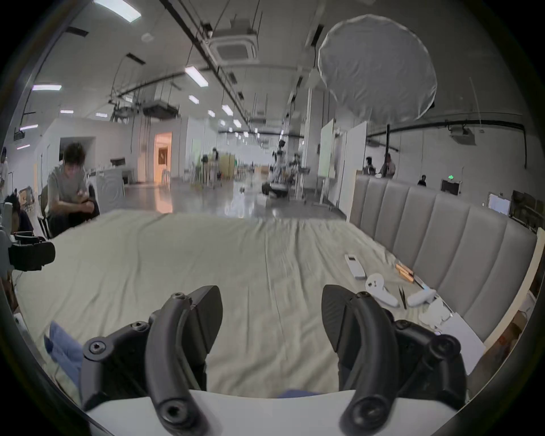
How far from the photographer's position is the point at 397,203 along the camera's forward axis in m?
0.608

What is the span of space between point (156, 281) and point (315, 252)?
60.5 centimetres

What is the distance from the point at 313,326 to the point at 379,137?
10383mm

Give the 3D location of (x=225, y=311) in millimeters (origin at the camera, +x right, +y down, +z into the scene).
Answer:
(-116, 228, 342)

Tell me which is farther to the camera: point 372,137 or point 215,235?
point 372,137

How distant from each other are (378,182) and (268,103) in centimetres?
757.6

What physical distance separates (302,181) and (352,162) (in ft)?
7.324

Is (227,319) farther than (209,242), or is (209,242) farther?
(209,242)

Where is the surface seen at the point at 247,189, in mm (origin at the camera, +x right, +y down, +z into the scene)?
(-827, -940, 5099)

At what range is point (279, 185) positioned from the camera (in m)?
4.113

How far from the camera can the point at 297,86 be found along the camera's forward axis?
5.030m

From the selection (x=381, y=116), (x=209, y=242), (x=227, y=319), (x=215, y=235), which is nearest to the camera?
(x=227, y=319)

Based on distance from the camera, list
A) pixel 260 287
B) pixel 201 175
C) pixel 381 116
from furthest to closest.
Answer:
pixel 201 175, pixel 381 116, pixel 260 287

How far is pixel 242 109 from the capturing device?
6392 millimetres

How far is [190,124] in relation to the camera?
5689 millimetres

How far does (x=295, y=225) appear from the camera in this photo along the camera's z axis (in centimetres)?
95.1

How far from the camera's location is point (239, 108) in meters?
6.256

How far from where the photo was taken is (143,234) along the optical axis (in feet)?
2.072

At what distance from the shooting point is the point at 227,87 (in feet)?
15.379

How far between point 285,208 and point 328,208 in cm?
111.3

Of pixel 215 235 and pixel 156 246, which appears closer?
pixel 156 246

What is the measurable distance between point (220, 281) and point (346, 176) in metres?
3.180

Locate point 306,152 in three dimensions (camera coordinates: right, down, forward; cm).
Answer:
(119.9, -235.1, 535.8)
